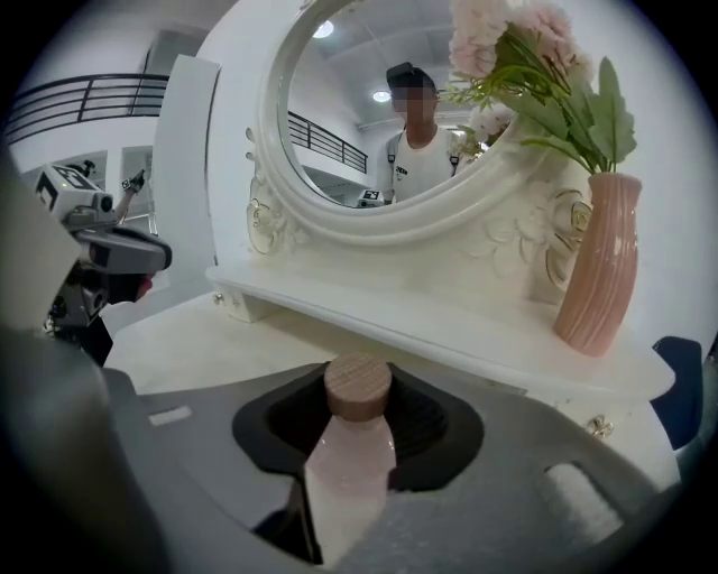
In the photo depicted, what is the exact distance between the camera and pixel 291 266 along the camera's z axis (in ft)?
1.093

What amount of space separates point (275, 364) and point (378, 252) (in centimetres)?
22.0

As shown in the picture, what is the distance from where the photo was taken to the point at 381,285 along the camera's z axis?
0.244 m

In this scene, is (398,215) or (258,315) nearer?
(398,215)

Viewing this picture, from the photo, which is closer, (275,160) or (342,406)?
(342,406)

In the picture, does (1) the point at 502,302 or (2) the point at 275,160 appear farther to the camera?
(2) the point at 275,160

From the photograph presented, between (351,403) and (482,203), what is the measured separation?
206mm

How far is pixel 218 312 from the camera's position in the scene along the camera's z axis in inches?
13.03

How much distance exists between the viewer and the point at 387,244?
21.9 cm

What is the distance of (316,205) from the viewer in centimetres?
24.9

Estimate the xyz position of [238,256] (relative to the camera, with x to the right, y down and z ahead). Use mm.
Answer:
(-408, -96, 497)

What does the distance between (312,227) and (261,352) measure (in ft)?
0.714

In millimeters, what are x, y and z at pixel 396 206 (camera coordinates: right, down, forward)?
(46, -96, 197)

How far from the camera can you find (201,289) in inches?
25.49

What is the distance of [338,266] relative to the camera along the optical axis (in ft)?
0.920

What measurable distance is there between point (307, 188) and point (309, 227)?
7.6 cm

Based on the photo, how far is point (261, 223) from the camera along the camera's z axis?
326 millimetres
